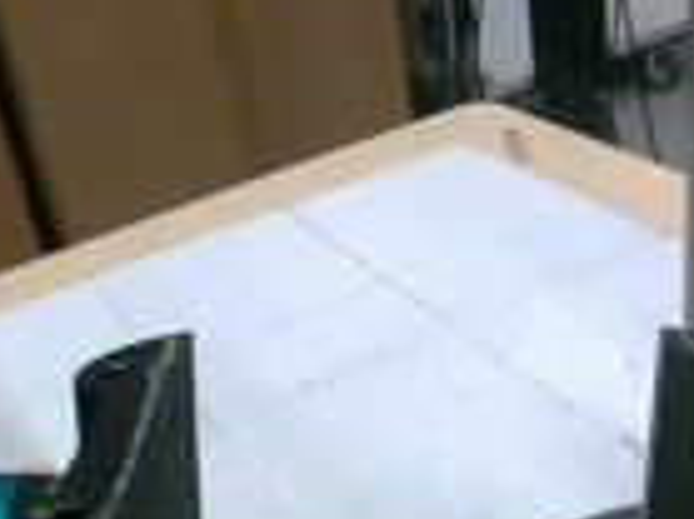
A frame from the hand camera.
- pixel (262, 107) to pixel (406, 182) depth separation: 1.42 meters
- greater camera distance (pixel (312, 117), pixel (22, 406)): pixel (312, 117)
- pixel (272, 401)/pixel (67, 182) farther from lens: pixel (67, 182)
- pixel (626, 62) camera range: 2.54 meters
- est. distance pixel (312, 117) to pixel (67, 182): 0.50 meters
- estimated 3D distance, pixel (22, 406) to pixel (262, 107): 1.62 meters
